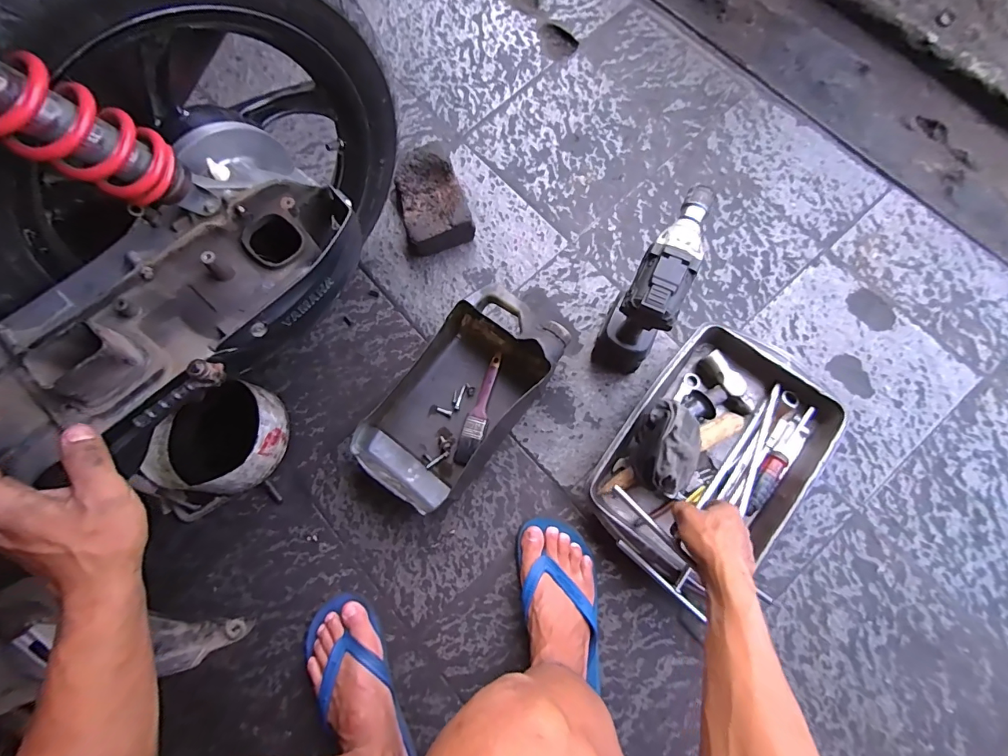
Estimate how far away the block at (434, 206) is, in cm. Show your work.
Edge pixels: (414, 149), (445, 250)
Real span parallel to the image plane: about 18.5 cm
Apparent span = sqrt((445 - 414)^2 + (250 - 149)^2) = 106 px
Focal length: about 440 px
Depth = focal length * real span / apparent span = 440 * 18.5 / 106 = 76.8 cm
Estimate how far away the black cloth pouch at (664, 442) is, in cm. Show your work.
Edge pixels: (665, 398), (665, 496)
Real span parallel to the image plane: about 13.7 cm
Apparent span = 496 - 398 = 98 px
Depth = focal length * real span / apparent span = 440 * 13.7 / 98 = 61.5 cm
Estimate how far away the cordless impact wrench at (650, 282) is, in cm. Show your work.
Edge pixels: (713, 191), (604, 367)
Real span parallel to the image plane: about 28.5 cm
Apparent span = sqrt((713 - 604)^2 + (367 - 191)^2) = 207 px
Depth = focal length * real span / apparent span = 440 * 28.5 / 207 = 60.6 cm
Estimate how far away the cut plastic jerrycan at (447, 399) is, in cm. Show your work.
Edge pixels: (528, 308), (384, 488)
Real span parallel to the image plane: about 35.0 cm
Apparent span = sqrt((528 - 384)^2 + (488 - 308)^2) = 231 px
Depth = focal length * real span / apparent span = 440 * 35.0 / 231 = 66.7 cm
